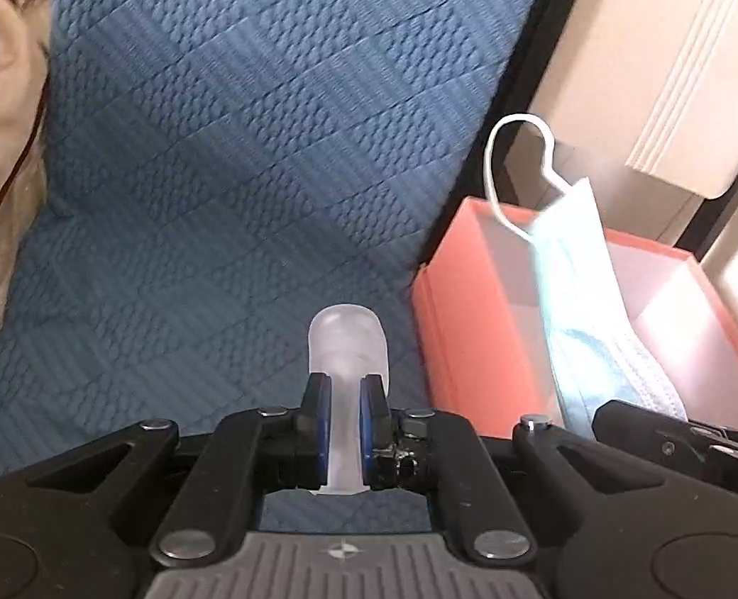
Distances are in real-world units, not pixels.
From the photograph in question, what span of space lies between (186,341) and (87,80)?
225 millimetres

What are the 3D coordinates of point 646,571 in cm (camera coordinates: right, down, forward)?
(3.4, 3.4, 5.3)

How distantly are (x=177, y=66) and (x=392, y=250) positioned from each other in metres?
0.253

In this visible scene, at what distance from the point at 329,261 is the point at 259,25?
22.8 cm

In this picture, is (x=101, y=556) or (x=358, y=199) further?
(x=358, y=199)

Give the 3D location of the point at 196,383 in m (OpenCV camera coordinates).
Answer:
(-0.127, 0.064, 0.378)

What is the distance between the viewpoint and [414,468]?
9.9 cm

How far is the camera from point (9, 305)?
1.160 ft

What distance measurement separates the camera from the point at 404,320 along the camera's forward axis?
48.4 cm

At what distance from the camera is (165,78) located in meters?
0.369

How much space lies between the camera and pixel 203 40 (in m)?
0.351

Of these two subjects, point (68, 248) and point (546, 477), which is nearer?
point (546, 477)

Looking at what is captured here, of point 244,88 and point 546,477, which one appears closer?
point 546,477

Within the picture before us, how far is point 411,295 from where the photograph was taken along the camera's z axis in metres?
0.510

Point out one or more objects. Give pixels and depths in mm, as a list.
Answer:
- mask (580, 299): 196 mm
- white appliance (695, 52): 384 mm
- blue quilted cushion (241, 116): 402 mm
- pink box (470, 342): 398 mm

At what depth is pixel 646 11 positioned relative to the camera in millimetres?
357

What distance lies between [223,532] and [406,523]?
1.069 feet

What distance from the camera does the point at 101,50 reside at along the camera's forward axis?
0.340 m
